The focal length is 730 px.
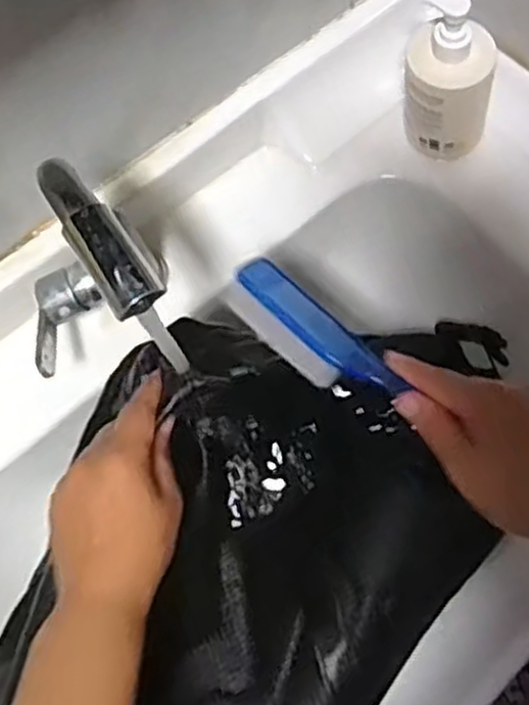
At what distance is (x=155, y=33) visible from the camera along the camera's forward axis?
1.761ft

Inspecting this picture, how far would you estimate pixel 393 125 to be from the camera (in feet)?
2.267

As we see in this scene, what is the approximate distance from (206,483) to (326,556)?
3.85 inches

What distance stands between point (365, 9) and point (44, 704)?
1.911 ft

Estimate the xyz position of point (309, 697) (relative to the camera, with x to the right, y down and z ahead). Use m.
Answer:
(0.033, 0.201, 0.525)

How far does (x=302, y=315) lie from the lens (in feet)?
1.609

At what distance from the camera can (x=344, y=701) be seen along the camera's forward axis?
52.4cm

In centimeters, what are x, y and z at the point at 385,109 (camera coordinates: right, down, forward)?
(12.2, -24.5, 69.0)

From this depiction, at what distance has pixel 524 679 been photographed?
1230 millimetres

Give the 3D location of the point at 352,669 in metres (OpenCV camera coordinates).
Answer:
(0.060, 0.186, 0.522)

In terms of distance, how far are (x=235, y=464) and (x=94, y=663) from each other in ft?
0.596

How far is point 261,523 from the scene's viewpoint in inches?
22.42

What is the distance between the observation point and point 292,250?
74.4cm

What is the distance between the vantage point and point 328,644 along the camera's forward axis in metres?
0.529

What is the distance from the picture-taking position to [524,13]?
1.921ft

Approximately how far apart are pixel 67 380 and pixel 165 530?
0.907 ft
